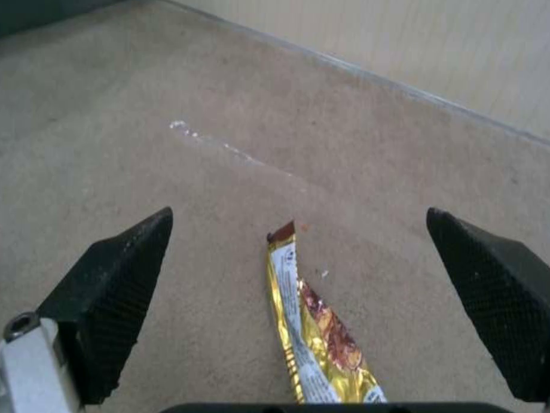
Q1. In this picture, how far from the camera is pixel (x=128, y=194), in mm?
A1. 364

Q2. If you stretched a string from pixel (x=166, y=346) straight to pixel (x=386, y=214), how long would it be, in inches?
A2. 12.2

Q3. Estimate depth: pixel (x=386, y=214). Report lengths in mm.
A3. 413

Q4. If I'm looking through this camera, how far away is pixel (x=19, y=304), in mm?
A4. 265

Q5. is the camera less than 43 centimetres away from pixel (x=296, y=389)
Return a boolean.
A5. true

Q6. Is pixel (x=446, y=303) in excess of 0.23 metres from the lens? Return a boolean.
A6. true

